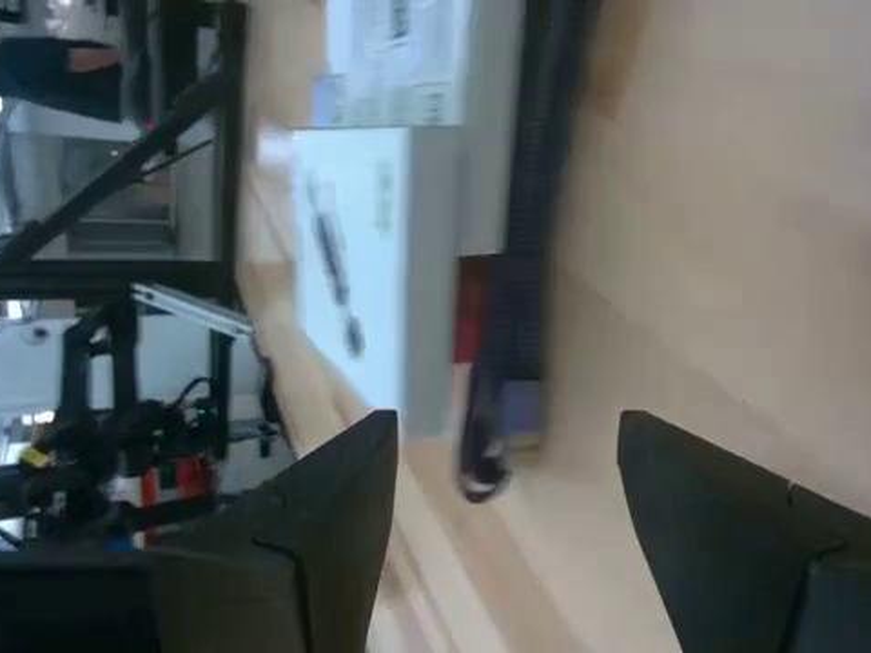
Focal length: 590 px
The horizontal offset in the image from the tool tip to the box at <376, 175> is 0.031 meters to the left.
In the gripper's forward direction, the gap from the tips to the box at <376, 175> measures 0.067 meters.
To line the gripper up with the box at <376, 175> in its own frame, it must move 0.039 meters up.
